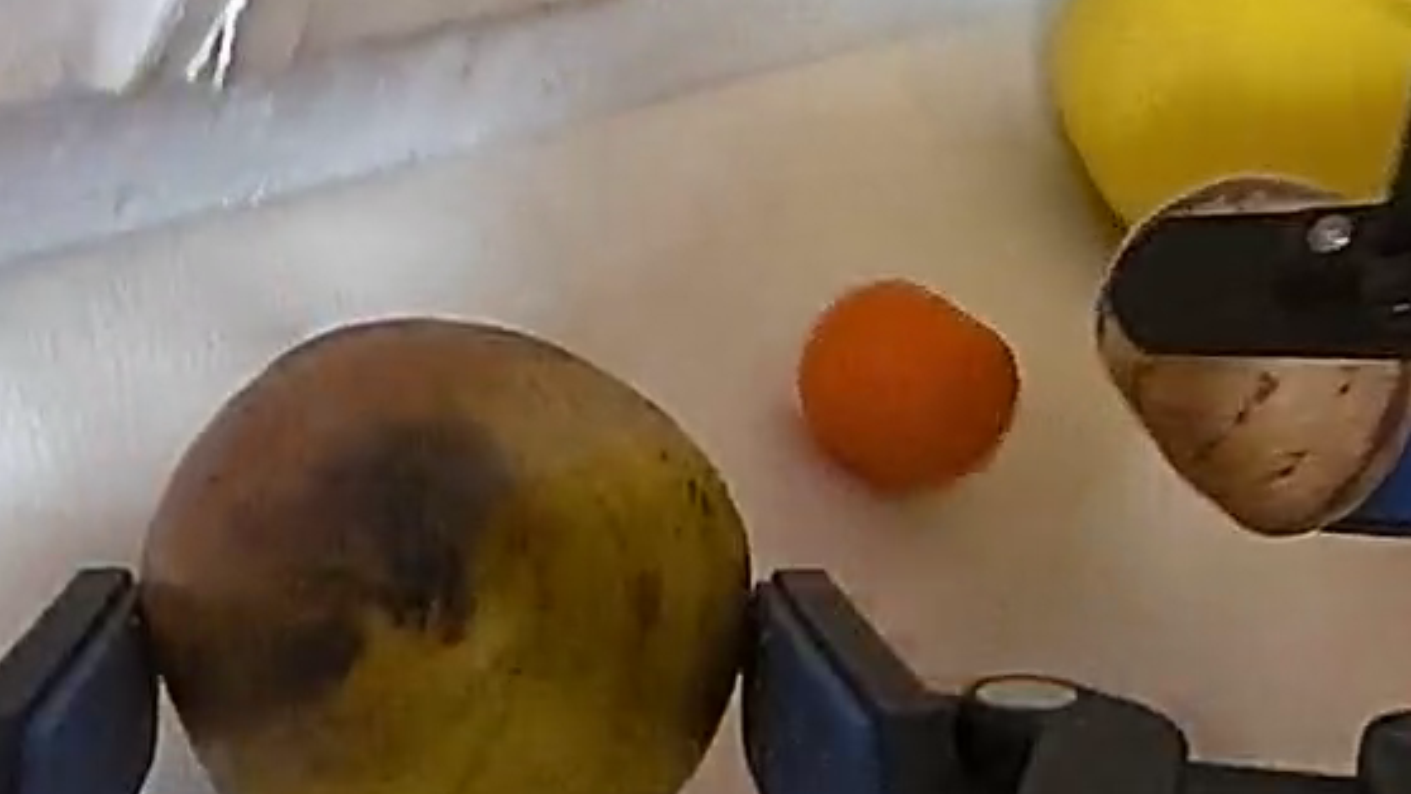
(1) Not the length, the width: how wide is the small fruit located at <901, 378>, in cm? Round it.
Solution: Something like 3 centimeters.
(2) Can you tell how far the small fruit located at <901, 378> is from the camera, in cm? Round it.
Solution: About 26 centimeters.
